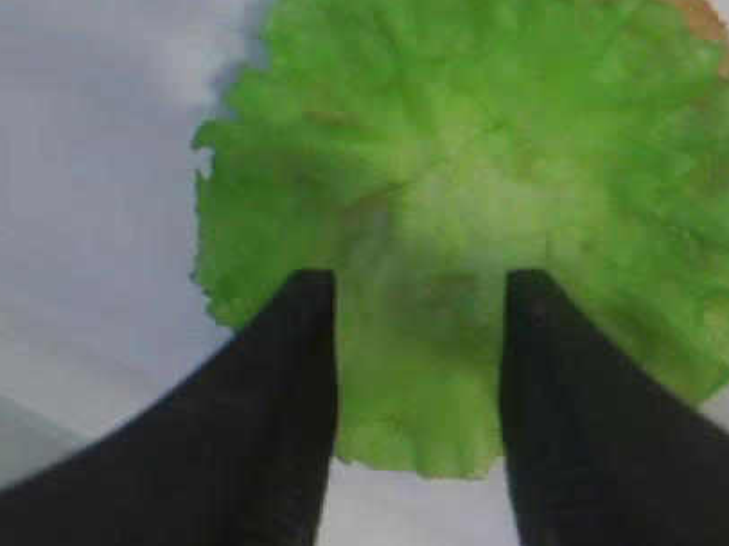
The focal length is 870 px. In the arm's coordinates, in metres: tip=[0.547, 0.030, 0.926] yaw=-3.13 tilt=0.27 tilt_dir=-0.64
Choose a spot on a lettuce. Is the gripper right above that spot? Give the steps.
Lettuce: at (458, 119)
Spot straight below the gripper: (481, 214)
Error right in the picture: about -0.006 m
Error up in the picture: about 0.020 m
Picture right, in the arm's axes = (cos(yaw), sin(yaw)) = (cos(-3.13), sin(-3.13)) = (-1.000, -0.012)
Picture up, in the arm's axes = (-sin(yaw), cos(yaw)) = (0.012, -1.000)
Move = error right * picture right + error up * picture up = -0.006 * (-1.000, -0.012) + 0.020 * (0.012, -1.000) = (0.006, -0.020) m
Goal = tip + move = (0.547, 0.030) + (0.006, -0.020) = (0.553, 0.010) m
Length of the move = sqrt(0.006^2 + (-0.020)^2) = 0.021 m
Lined up (within 0.02 m)? 0.021 >= 0.02, so no
